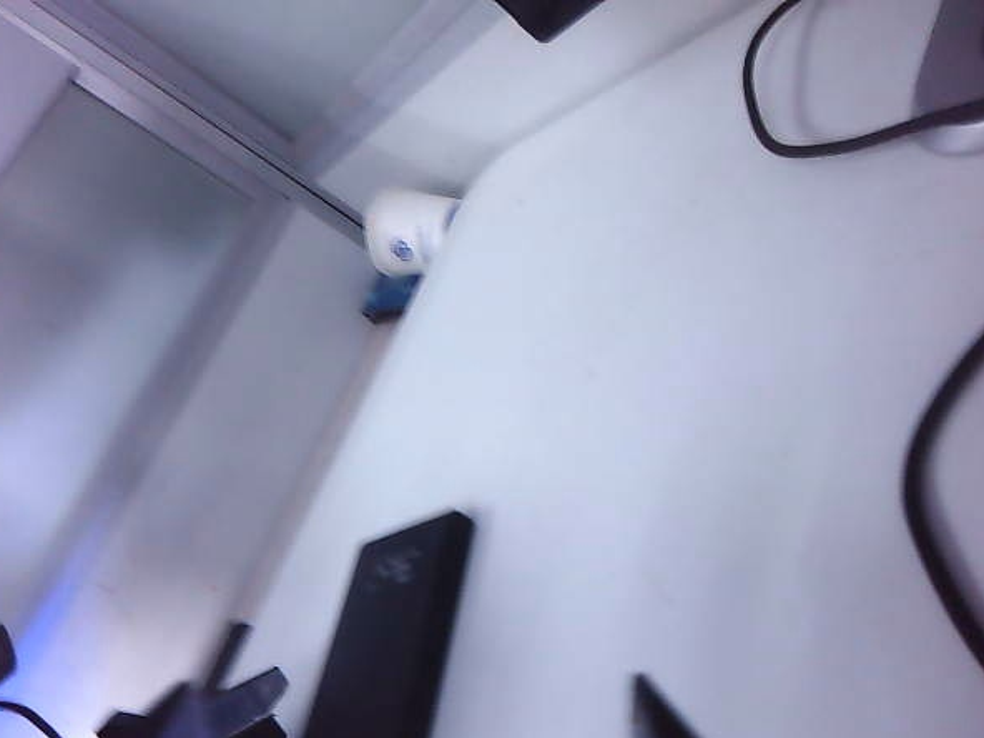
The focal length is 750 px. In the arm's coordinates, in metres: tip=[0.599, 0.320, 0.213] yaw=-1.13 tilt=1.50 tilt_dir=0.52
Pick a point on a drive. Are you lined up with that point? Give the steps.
Drive: pixel (386, 657)
Spot straight below the gripper: below the image
Gap right in the image ≈ -0.161 m
Gap up in the image ≈ 0.125 m
Image right, in the arm's axes = (cos(yaw), sin(yaw)) = (cos(-1.13), sin(-1.13)) = (0.427, -0.904)
Image up, in the arm's axes = (-sin(yaw), cos(yaw)) = (0.904, 0.427)
Move = gap right × image right + gap up × image up = -0.161 × (0.427, -0.904) + 0.125 × (0.904, 0.427) = (0.044, 0.199) m
New position = tip + move = (0.599, 0.320) + (0.044, 0.199) = (0.643, 0.519) m
Distance to move = √(0.044² + 0.199²) = 0.204 m
Lined up (within 0.02 m)? 0.204 ≥ 0.02, so no
